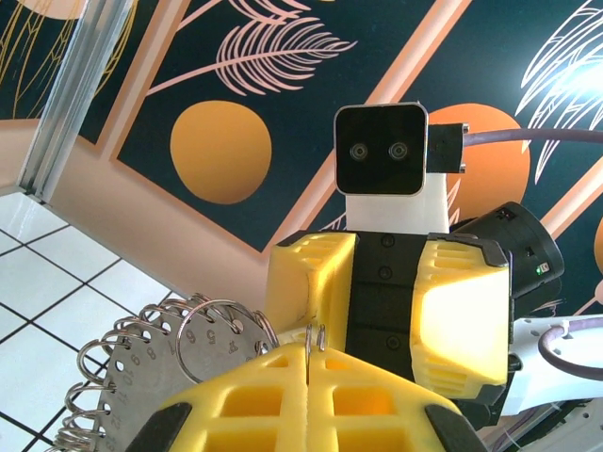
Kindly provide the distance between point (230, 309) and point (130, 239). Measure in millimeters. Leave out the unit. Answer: 654
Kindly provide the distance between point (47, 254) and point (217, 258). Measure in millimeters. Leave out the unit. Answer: 265
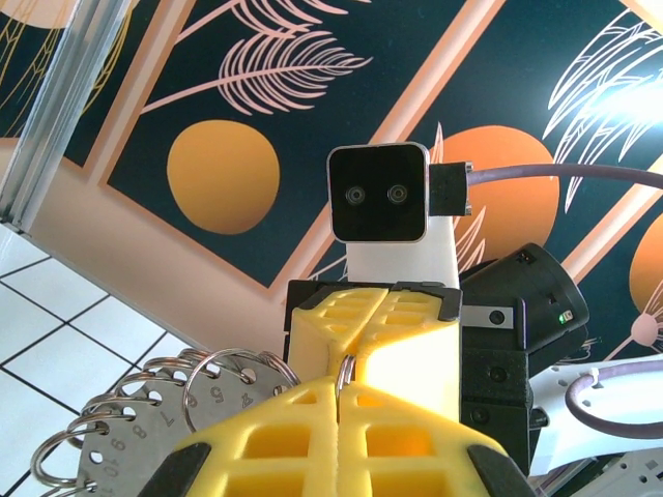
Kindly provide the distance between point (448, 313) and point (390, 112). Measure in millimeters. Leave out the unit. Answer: 513
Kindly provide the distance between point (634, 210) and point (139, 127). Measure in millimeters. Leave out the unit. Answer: 749
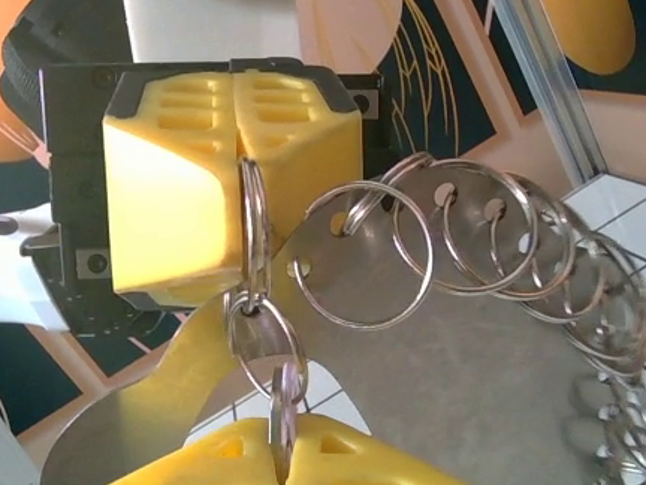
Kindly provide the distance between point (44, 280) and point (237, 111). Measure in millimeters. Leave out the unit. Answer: 209
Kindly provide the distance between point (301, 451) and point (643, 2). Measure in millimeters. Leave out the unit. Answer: 688
